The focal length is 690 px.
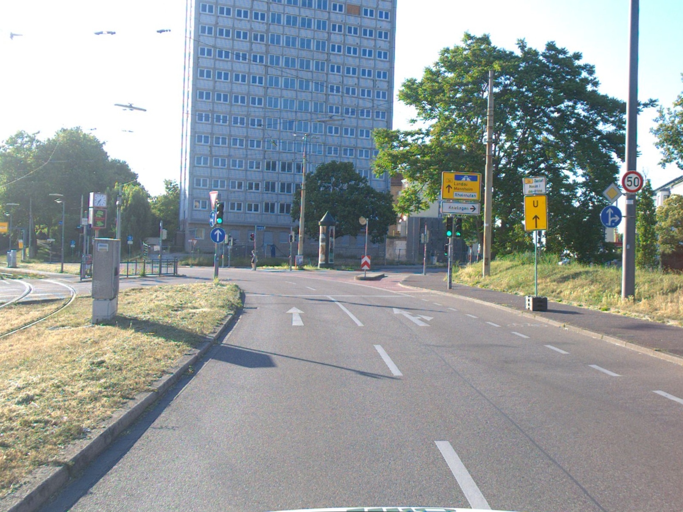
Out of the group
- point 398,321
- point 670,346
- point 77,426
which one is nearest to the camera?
point 77,426

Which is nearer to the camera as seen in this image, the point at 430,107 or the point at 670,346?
the point at 670,346

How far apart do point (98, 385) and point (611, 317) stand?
41.3 feet

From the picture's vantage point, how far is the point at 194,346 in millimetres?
10548

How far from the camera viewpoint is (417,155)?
5278 centimetres

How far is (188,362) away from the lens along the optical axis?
9128mm

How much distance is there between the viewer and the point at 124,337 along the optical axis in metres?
11.1

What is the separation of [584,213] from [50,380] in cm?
4344

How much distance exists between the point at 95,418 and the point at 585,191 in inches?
1852

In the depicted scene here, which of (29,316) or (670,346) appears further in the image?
(29,316)

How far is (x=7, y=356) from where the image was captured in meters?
9.53

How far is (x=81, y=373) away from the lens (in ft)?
25.8

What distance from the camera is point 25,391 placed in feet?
22.9

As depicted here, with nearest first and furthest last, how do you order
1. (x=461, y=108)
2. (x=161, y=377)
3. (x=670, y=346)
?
1. (x=161, y=377)
2. (x=670, y=346)
3. (x=461, y=108)

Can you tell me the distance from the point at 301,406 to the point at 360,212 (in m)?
71.6

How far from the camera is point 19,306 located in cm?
1923

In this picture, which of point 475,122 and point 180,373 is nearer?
point 180,373

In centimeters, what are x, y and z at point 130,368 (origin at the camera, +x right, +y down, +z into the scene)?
(-251, 128, 832)

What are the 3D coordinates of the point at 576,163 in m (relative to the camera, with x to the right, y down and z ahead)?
(16.24, -6.10, 47.03)

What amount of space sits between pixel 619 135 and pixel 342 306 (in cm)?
3733

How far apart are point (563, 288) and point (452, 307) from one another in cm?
558

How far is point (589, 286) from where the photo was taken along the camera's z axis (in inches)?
874

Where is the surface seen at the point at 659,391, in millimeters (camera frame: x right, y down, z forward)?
(3741, 1514, 7994)
